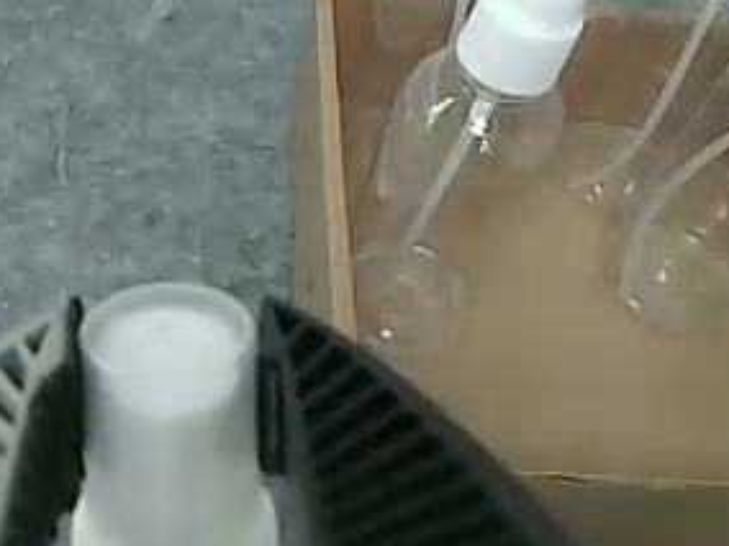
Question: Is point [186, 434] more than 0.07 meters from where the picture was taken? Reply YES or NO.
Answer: YES

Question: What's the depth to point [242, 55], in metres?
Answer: Point [242, 55] sits about 0.372 meters away.

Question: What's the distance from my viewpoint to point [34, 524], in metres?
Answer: It's roughly 0.099 meters from the lens.

